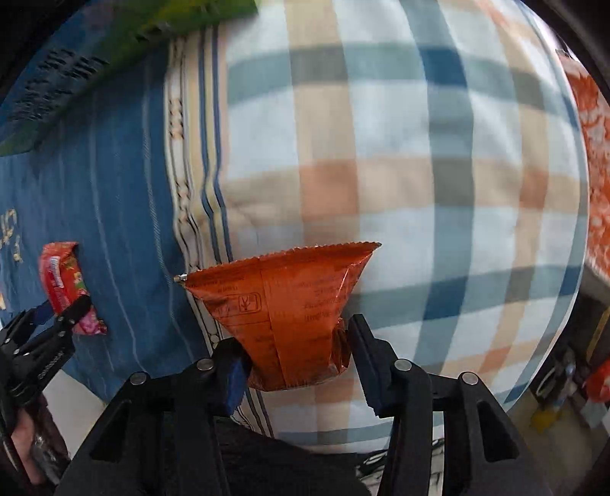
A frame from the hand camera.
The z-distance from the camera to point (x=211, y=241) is 12.7 cm.
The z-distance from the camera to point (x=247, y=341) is 8.3 cm.
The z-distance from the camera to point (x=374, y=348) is 8.3 cm.
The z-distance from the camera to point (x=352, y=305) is 13.2 cm.
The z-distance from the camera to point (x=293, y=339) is 8.4 cm.
